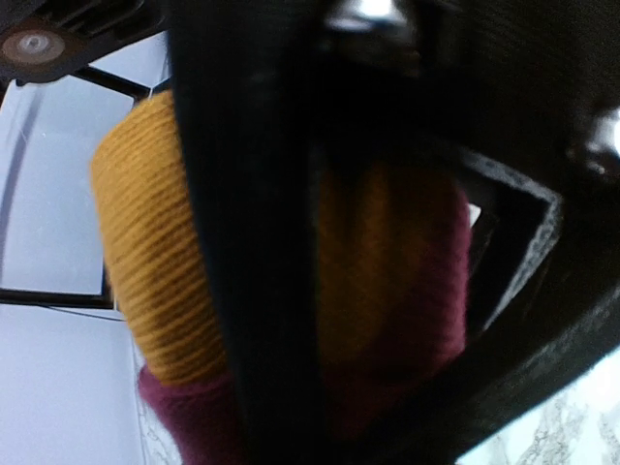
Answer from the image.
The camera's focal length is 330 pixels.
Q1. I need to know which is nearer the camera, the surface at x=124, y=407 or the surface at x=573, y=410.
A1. The surface at x=573, y=410

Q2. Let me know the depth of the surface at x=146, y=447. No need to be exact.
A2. 50 centimetres

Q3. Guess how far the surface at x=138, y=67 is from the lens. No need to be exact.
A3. 57 centimetres

